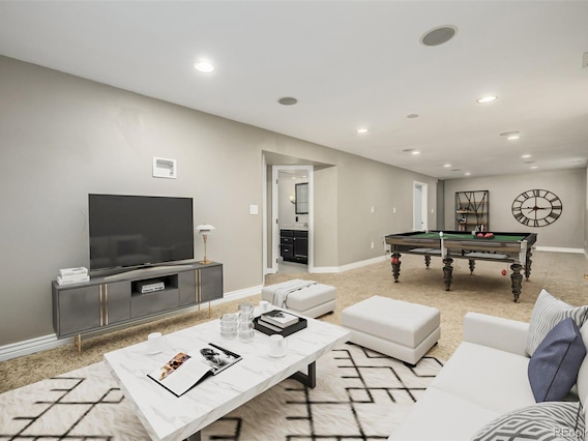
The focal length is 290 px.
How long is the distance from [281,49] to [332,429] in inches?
105

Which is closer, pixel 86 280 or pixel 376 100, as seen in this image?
pixel 86 280

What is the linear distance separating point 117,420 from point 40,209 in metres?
2.00

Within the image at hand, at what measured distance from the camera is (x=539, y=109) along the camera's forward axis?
3.74m

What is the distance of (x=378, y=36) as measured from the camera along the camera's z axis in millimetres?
2240

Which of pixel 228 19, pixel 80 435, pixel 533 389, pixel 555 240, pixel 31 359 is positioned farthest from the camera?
pixel 555 240

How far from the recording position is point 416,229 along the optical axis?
9.39 meters

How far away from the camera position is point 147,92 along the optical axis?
10.4 feet

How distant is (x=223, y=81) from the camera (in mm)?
2911

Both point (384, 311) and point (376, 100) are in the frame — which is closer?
point (384, 311)

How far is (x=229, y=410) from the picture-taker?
131 cm

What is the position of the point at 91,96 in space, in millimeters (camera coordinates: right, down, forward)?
(-2011, -1229, 2868)

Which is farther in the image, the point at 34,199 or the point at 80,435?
the point at 34,199

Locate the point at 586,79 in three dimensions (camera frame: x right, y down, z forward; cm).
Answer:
(291, -141, 297)

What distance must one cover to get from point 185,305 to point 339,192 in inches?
151

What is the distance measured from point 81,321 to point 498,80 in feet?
14.8

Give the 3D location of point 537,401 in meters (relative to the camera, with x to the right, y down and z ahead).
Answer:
(0.98, 0.72, 1.19)

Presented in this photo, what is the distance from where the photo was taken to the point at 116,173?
305cm

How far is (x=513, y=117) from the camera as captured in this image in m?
4.04

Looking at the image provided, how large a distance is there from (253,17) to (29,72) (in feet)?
7.01

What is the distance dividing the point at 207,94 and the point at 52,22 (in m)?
1.41

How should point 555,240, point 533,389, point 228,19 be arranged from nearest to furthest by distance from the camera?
point 533,389 < point 228,19 < point 555,240

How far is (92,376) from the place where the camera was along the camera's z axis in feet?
7.11
